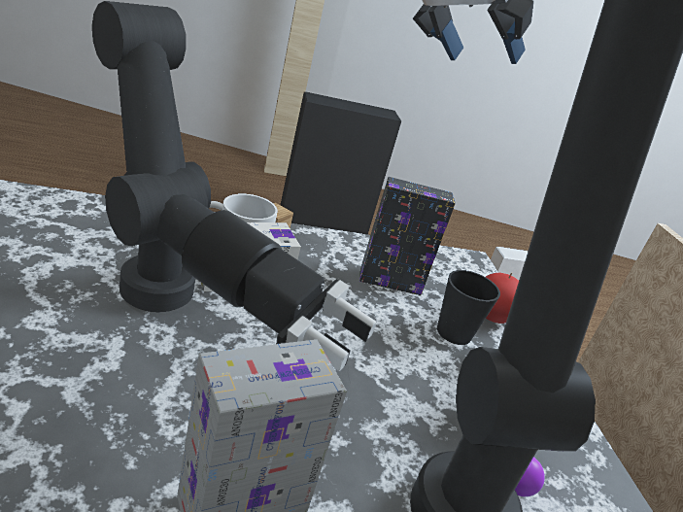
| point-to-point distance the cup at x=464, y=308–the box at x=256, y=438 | 425 mm. |
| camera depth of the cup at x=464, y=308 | 775 mm. |
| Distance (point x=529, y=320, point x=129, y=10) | 515 mm. |
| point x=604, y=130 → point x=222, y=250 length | 333 mm. |
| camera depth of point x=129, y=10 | 613 mm. |
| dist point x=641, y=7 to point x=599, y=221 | 147 mm. |
